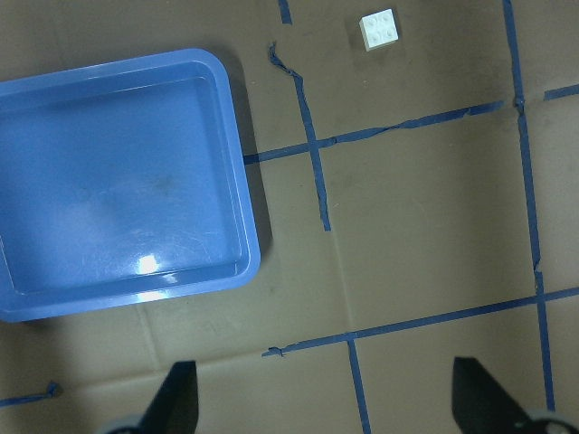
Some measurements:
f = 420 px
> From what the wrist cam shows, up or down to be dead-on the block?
Up.
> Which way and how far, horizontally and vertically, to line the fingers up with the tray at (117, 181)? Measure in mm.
216 mm left; 62 mm up.
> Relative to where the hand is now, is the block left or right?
Right.
